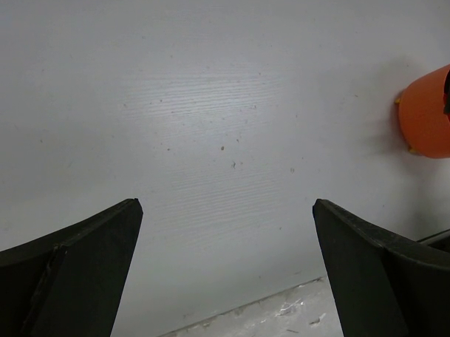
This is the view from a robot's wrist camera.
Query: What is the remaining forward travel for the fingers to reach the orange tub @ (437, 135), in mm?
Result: 232
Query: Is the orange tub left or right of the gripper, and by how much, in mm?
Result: right: 306
